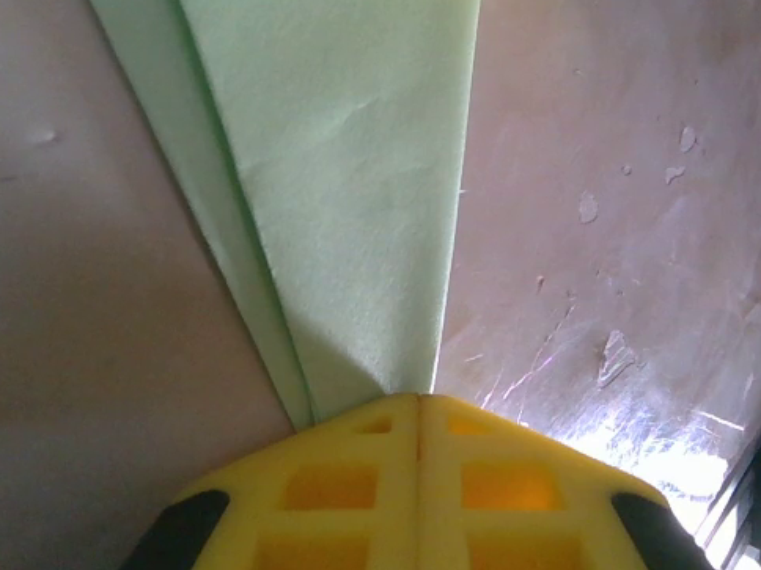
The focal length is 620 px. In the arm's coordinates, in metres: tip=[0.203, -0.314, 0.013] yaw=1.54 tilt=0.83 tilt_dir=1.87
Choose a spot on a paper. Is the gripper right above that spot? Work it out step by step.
Paper: at (343, 55)
Spot straight below the gripper: (404, 419)
Error right in the picture ≈ -0.011 m
Error up in the picture ≈ 0.055 m
Picture right, in the arm's axes = (cos(yaw), sin(yaw)) = (cos(1.54), sin(1.54)) = (0.031, 1.000)
Picture up, in the arm's axes = (-sin(yaw), cos(yaw)) = (-1.000, 0.031)
Move = error right × picture right + error up × picture up = -0.011 × (0.031, 1.000) + 0.055 × (-1.000, 0.031) = (-0.055, -0.009) m
Target = tip + move = (0.203, -0.314) + (-0.055, -0.009) = (0.148, -0.323) m
Length of the move = √((-0.055)² + (-0.009)²) = 0.056 m
Lined up (within 0.02 m)? 0.056 ≥ 0.02, so no
